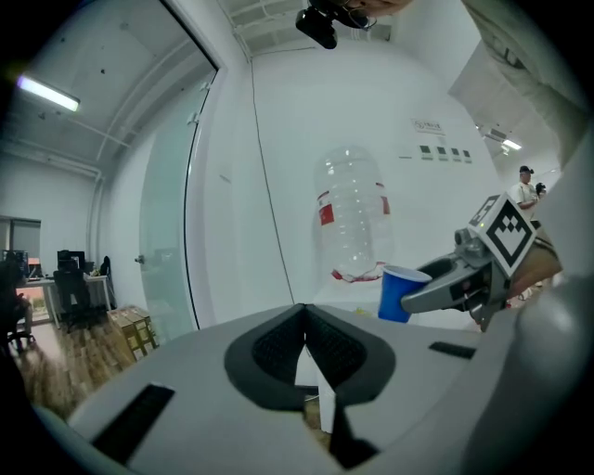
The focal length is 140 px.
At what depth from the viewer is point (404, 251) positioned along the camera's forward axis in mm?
579

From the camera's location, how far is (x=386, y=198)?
38.7cm

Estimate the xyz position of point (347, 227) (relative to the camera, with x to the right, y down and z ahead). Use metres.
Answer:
(0.146, -0.026, 0.402)

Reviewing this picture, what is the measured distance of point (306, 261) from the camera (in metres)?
0.66

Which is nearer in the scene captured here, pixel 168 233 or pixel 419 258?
pixel 168 233

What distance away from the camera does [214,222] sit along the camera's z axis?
0.61m

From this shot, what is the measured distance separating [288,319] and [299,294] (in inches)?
24.15

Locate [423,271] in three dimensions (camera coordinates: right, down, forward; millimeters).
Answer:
(207, 58, 183)

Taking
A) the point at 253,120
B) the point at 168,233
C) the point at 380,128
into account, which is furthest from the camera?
the point at 253,120

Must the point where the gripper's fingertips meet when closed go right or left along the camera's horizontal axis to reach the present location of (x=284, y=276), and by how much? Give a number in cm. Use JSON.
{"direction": "left", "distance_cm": 7.7}

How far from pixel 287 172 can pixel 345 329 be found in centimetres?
74.7

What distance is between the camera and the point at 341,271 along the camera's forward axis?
44.9 cm

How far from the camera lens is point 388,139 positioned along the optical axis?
60.9 centimetres

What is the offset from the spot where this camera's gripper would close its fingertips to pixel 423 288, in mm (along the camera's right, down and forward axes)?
(138, 7, 16)

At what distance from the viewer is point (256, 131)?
0.75m

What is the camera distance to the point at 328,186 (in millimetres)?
422

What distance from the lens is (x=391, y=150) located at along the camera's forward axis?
0.60 meters

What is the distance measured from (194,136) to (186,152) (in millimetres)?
94

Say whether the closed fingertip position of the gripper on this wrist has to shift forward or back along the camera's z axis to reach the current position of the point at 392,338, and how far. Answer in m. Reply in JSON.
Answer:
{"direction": "back", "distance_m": 0.059}

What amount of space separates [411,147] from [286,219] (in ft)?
2.70

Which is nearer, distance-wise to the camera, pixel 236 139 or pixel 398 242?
pixel 398 242

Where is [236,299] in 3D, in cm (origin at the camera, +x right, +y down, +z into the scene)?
(-33.2, 33.6, 67.5)

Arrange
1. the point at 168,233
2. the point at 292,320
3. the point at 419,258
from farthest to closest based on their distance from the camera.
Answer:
the point at 419,258 → the point at 168,233 → the point at 292,320

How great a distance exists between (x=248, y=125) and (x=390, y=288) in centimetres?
111.3

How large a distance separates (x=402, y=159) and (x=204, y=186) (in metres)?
1.01

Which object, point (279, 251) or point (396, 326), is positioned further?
point (279, 251)

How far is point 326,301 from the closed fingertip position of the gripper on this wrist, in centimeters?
31.3
